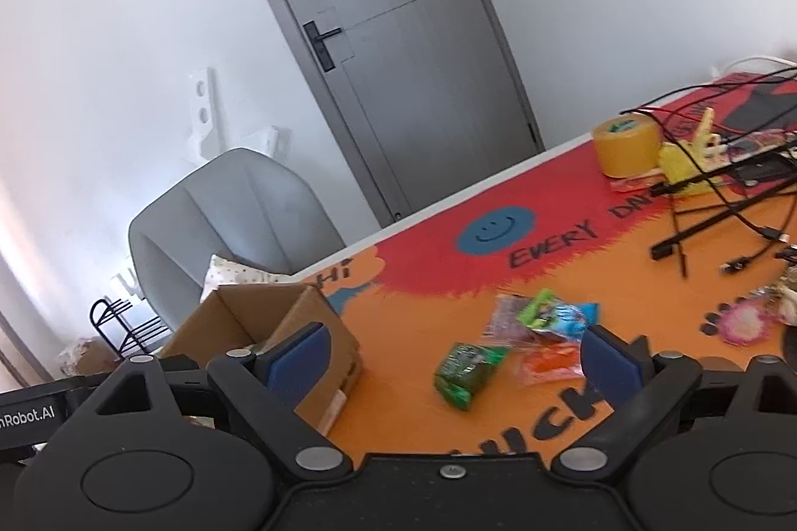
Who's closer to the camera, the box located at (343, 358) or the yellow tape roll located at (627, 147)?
the box
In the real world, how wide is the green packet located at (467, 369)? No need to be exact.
4 cm
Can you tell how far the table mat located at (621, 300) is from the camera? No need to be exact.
34 cm
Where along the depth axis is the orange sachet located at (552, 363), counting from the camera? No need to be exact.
30 cm
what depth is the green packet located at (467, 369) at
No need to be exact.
30 cm
